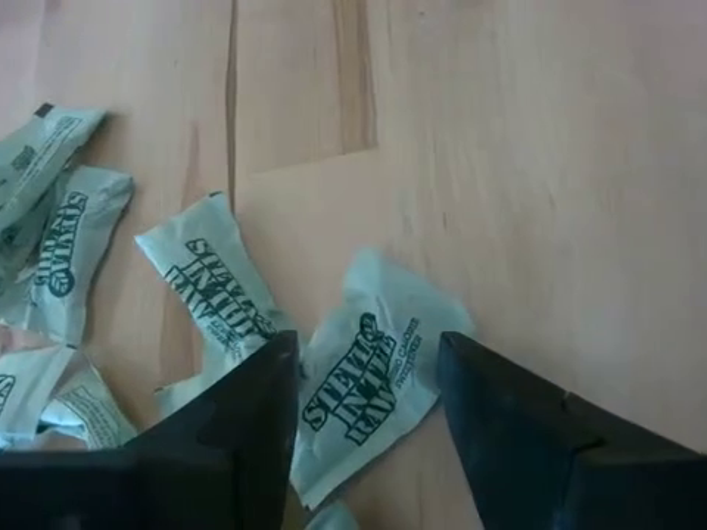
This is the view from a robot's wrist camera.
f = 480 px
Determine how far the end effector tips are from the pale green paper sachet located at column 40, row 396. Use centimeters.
9.1 centimetres.
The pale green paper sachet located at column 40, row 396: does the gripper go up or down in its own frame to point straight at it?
Down.
